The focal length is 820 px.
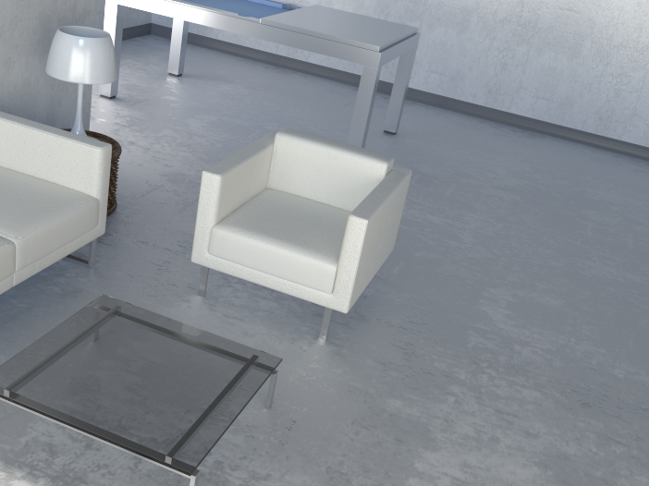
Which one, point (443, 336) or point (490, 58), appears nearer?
point (443, 336)

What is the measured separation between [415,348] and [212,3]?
3.65 meters

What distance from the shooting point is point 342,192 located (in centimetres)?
393

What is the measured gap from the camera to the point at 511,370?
362 cm

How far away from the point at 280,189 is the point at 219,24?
2128 mm

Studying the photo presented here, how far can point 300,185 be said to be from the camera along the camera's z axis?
3.98 m

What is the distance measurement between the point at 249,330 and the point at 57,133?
121 cm

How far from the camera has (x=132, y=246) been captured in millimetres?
4022

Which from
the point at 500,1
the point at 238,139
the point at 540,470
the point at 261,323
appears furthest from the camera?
the point at 500,1

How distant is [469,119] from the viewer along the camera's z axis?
7583 mm

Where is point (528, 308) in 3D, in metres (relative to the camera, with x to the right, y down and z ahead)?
(1.03, 0.33, 4.22)

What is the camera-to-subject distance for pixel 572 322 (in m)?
4.16

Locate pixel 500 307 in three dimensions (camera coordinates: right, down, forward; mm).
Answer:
(883, 323, 4168)

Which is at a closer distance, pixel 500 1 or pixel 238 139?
pixel 238 139

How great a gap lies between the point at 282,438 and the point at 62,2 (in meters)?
2.70

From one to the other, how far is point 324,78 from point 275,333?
494 cm

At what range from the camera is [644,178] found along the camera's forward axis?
682cm

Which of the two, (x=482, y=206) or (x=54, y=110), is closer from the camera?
(x=54, y=110)

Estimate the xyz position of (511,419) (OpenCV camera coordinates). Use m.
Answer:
(0.74, 0.70, 3.28)

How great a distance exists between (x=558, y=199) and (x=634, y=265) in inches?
40.6

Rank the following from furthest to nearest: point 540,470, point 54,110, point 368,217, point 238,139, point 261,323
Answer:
point 238,139, point 54,110, point 261,323, point 368,217, point 540,470

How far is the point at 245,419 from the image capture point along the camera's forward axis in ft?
9.67

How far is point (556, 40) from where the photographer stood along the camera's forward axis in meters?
7.29
